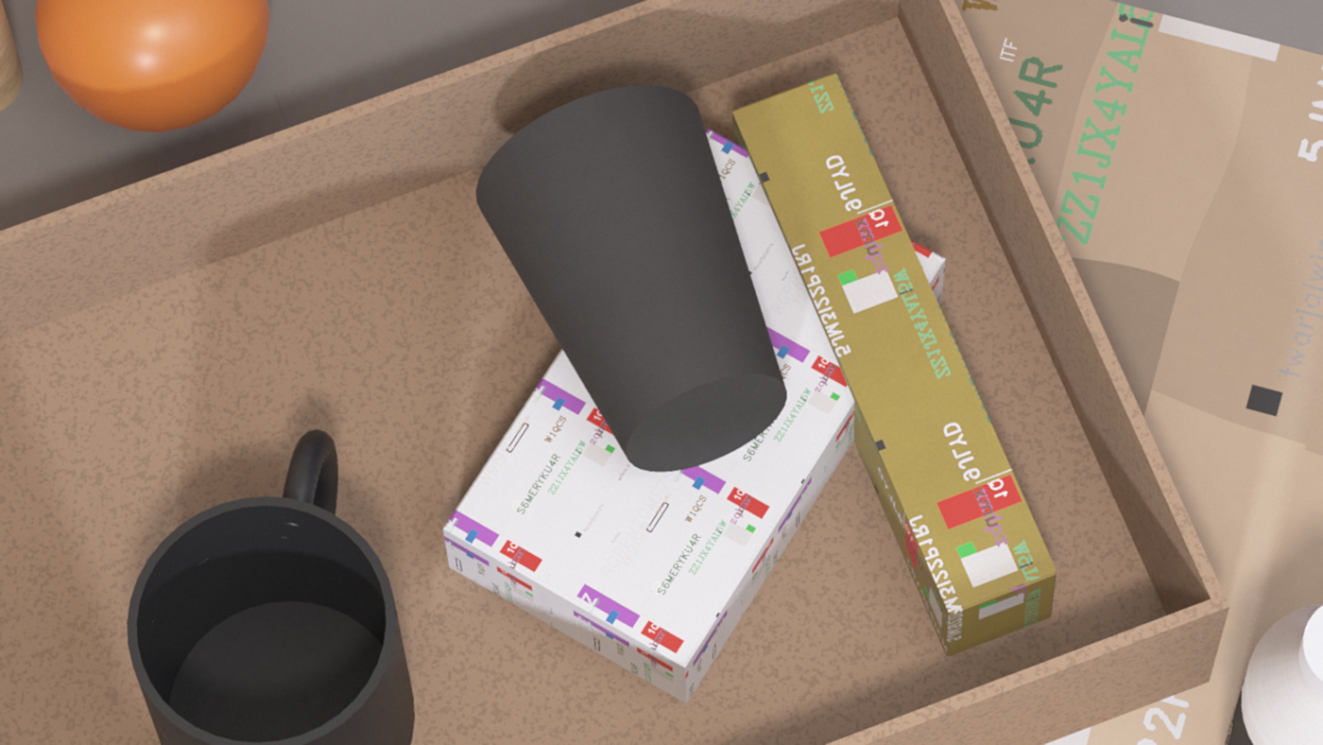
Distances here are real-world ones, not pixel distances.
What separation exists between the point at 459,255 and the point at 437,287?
14mm

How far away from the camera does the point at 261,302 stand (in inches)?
66.29

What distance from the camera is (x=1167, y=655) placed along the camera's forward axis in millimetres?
1587

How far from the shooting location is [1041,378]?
1669 millimetres

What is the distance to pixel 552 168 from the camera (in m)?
1.602

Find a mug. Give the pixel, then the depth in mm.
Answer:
[271,623], 1638 mm

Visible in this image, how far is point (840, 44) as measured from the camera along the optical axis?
67.52 inches

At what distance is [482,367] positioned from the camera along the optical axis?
167.4cm

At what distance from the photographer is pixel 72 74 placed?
166.5 cm

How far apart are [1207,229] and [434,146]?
260 mm

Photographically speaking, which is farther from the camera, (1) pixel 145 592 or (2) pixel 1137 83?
(2) pixel 1137 83

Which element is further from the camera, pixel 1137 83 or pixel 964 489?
pixel 1137 83

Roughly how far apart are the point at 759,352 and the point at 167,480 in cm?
21.1

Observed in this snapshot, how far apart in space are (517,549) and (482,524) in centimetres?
1.4

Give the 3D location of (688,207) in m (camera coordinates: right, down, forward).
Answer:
(0.009, -0.052, 1.598)

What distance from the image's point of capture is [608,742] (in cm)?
162.5

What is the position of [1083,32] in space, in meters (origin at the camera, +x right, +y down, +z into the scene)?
(0.143, -0.115, 1.719)
